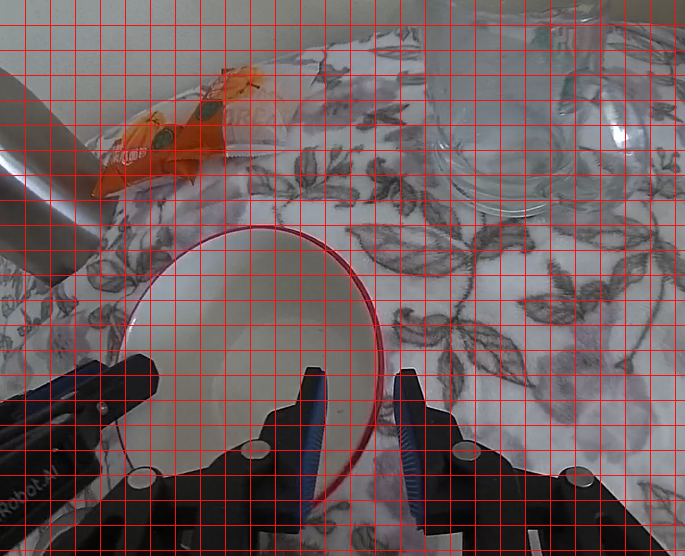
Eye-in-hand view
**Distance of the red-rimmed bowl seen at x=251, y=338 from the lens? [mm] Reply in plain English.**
Looks like 176 millimetres.

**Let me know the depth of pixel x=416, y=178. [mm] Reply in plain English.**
Depth: 204 millimetres.

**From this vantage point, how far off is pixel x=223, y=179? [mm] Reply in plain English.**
I'd say 245 millimetres.

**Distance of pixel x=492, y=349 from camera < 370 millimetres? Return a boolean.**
True

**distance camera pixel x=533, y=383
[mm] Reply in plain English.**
It's about 144 millimetres away.

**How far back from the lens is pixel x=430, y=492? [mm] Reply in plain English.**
The depth is 68 millimetres.

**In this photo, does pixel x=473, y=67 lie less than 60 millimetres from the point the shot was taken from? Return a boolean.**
False

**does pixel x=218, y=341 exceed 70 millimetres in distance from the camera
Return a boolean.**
True

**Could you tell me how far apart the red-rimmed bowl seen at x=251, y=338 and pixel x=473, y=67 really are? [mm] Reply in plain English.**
153 millimetres

